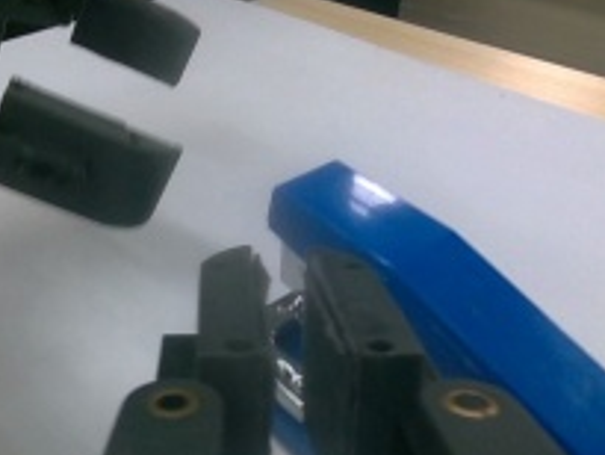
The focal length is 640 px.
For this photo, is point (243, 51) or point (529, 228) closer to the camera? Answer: point (529, 228)
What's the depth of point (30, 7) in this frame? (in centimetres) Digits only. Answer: 19.0
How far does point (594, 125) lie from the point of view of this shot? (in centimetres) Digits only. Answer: 31.6
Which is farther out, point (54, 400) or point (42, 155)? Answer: point (54, 400)
